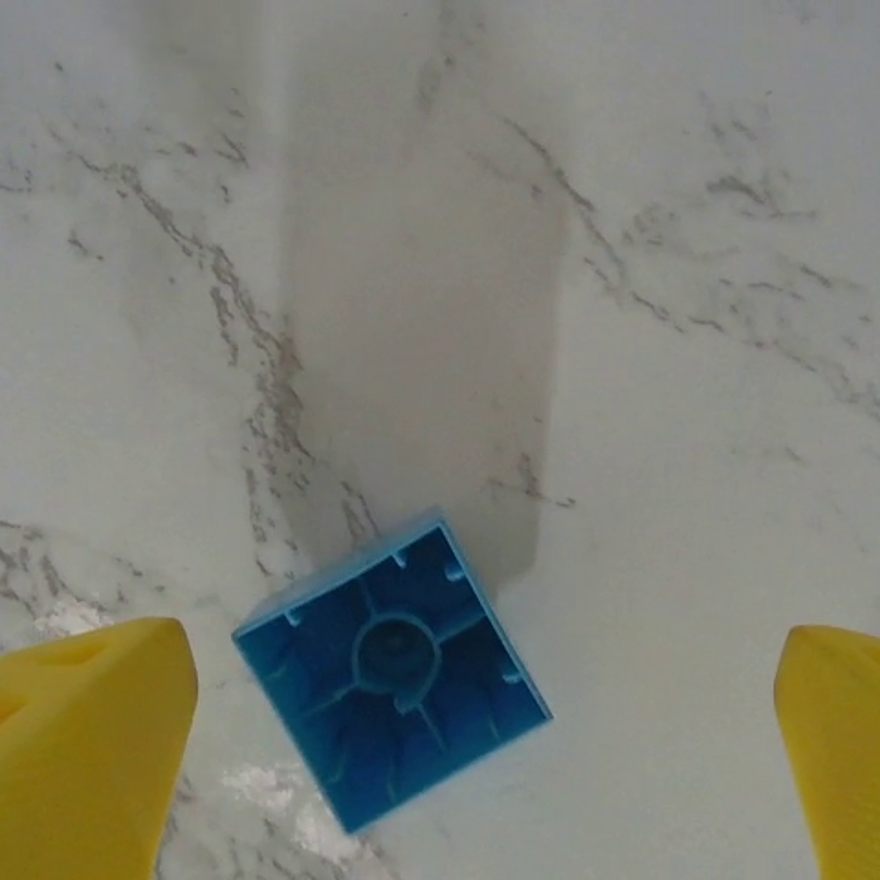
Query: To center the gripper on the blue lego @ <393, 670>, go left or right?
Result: From what I can see, left.
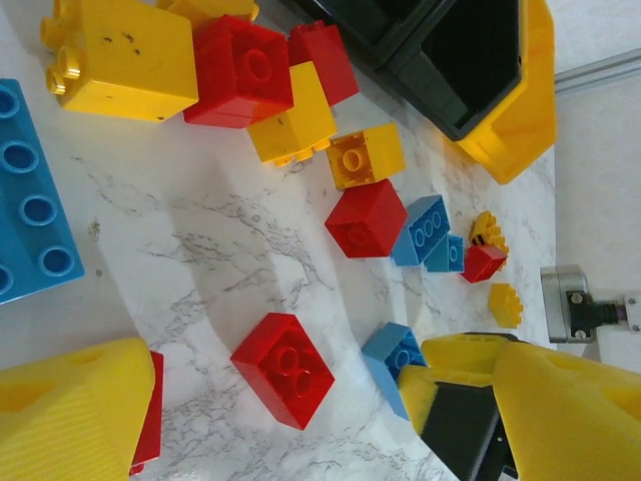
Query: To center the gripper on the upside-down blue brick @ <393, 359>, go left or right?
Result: From what I can see, right.
